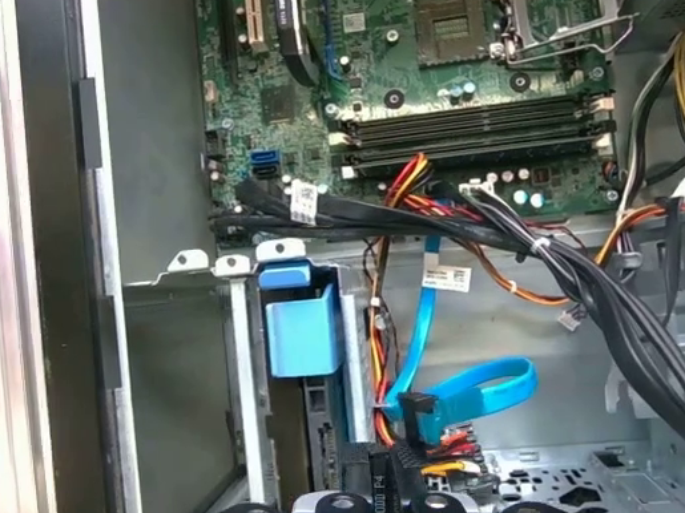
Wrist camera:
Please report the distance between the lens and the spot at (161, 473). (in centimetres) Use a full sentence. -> Along the camera's viewing axis, the spot at (161, 473) is 23.0 cm out.
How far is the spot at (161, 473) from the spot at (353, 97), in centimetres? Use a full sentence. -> The spot at (353, 97) lies at a distance from the spot at (161, 473) of about 23.2 cm.
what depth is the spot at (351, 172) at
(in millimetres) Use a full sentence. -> The spot at (351, 172) lies at roughly 301 mm from the camera.
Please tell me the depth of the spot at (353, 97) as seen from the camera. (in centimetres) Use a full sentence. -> The spot at (353, 97) is at a depth of 32.5 cm.
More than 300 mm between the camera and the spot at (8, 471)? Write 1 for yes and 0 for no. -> 1
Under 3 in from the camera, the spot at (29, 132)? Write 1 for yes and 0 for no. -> 0
